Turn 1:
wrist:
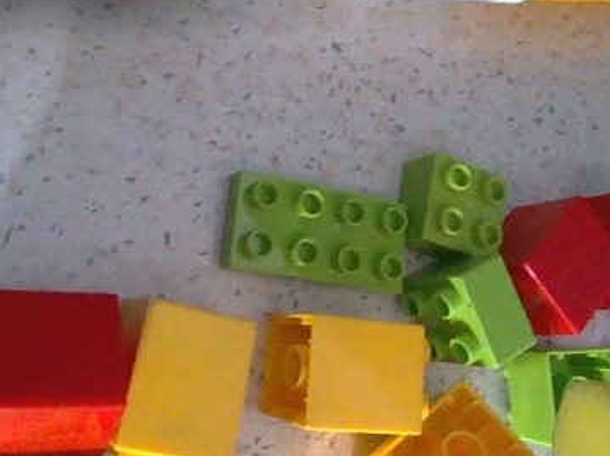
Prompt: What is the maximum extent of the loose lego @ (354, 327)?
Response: Probably 4.9 centimetres.

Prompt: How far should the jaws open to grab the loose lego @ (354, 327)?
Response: I'd estimate 3.1 centimetres.

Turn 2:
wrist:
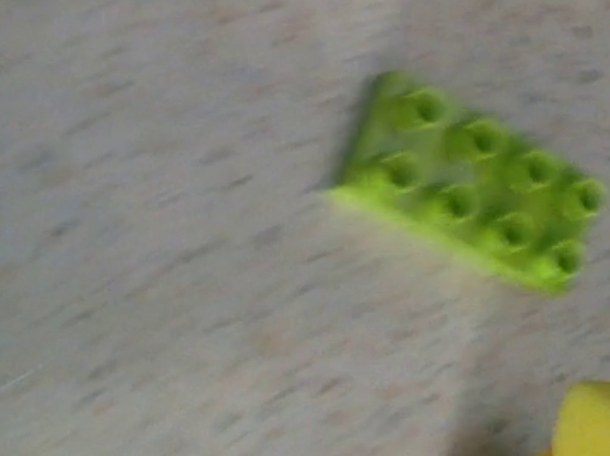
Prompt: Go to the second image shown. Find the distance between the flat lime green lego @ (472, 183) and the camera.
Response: Somewhere near 15.4 centimetres.

